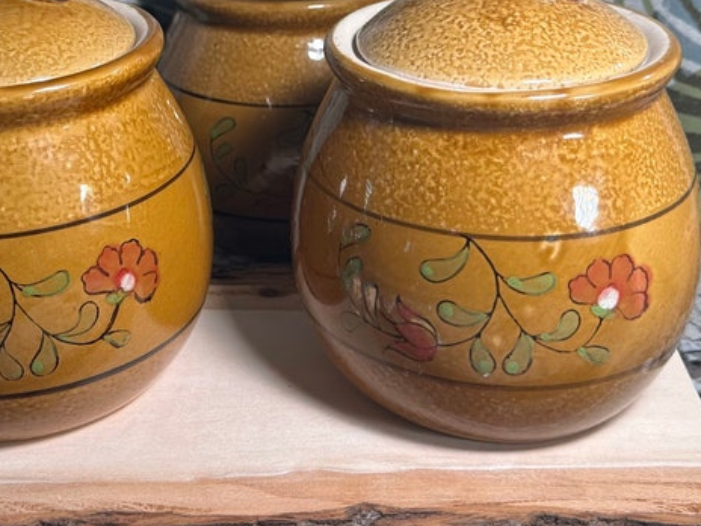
the domed ceramic lid at <502, 24> camera distance: 64.8 cm.
spatial distance the amber ceramic canister at <500, 203> to the domed ceramic lid at <502, 24>: 6.3 cm.
range to the amber ceramic canister at <500, 203>: 63.4 cm.
